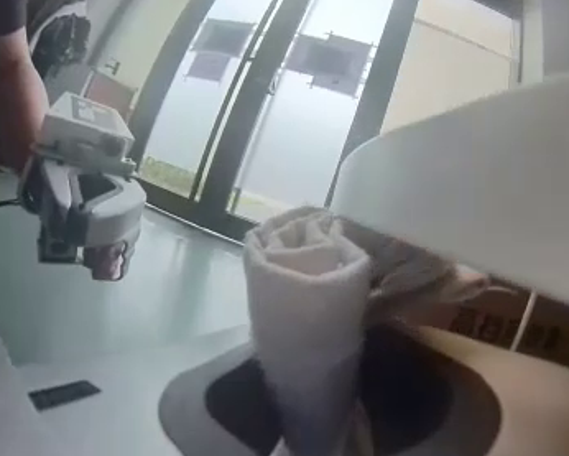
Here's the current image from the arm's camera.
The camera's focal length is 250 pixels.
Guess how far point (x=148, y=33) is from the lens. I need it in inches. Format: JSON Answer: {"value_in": 69.0}
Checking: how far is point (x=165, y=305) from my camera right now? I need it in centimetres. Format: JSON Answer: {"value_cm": 74.1}
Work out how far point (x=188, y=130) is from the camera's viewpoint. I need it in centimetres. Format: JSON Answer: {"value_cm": 167.0}
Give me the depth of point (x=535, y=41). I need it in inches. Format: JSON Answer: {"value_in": 35.5}
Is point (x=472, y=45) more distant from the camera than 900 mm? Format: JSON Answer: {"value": true}
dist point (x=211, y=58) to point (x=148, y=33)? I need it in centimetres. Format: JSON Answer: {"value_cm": 82.9}
